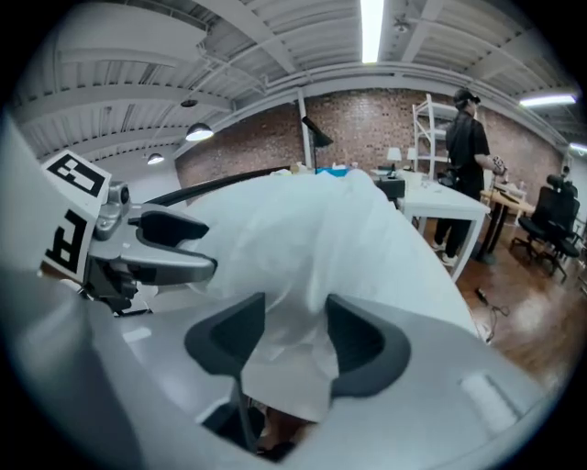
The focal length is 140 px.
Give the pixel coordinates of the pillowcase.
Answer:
(293, 367)

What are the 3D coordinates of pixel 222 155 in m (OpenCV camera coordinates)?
(-2.125, -2.138, 3.501)

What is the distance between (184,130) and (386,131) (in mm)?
5551

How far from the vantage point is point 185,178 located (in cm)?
457.9

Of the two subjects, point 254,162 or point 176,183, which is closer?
point 254,162

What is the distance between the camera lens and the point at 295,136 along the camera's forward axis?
2647mm

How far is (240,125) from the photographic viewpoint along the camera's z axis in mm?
2917

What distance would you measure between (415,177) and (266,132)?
10.412 ft

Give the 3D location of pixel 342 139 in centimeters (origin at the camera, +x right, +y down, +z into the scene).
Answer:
(92.7, -173.0, 235.1)

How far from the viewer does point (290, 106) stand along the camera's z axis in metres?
2.383

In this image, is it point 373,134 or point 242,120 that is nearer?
point 373,134

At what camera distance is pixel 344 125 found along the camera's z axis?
2210 millimetres

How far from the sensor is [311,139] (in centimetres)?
256.1

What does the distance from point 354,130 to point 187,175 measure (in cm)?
583.5

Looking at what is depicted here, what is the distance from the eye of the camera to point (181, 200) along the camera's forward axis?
0.774 metres

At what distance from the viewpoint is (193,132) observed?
5.913 ft

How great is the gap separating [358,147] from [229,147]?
10.681ft

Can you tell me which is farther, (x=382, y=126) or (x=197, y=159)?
(x=197, y=159)
